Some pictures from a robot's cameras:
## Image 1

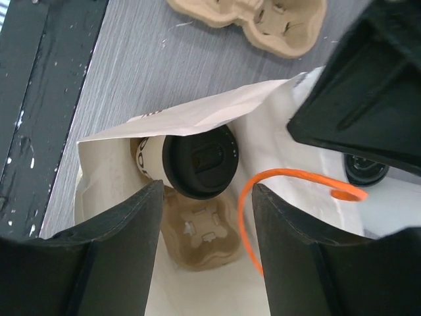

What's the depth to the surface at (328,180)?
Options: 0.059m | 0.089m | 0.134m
0.134m
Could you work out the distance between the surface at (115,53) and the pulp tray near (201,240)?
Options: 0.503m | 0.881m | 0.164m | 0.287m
0.287m
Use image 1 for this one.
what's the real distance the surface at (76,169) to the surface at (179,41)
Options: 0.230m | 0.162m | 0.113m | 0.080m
0.230m
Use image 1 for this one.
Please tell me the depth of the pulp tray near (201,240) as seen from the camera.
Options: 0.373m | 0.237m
0.373m
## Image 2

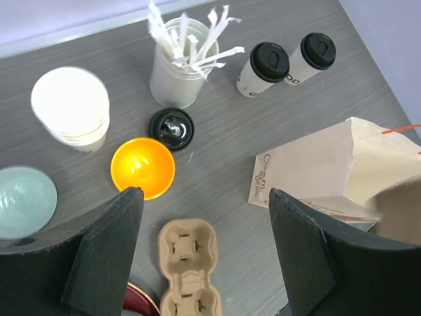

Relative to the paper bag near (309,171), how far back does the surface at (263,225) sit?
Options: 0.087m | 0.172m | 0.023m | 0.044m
0.172m
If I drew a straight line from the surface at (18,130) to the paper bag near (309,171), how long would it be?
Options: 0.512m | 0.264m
0.512m
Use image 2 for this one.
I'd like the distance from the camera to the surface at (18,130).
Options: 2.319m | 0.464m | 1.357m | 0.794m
0.464m
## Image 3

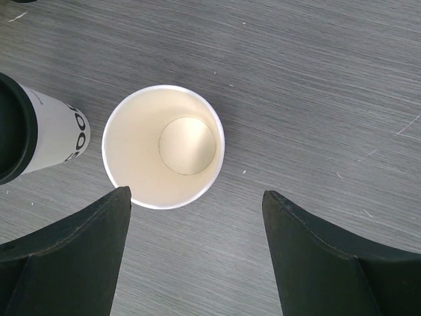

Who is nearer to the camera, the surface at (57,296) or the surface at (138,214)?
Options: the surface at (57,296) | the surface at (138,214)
the surface at (57,296)
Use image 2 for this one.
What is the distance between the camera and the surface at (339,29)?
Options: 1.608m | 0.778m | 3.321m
0.778m
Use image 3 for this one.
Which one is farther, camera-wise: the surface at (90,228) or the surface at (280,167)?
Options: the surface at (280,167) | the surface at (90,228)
the surface at (280,167)
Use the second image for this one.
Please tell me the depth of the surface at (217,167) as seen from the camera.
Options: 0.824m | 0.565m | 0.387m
0.565m
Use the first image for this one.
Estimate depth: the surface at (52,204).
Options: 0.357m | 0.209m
0.357m
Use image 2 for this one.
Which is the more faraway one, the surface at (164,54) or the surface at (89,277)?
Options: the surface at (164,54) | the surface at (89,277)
the surface at (164,54)
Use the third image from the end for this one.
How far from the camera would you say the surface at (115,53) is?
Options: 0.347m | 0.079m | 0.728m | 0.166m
0.347m
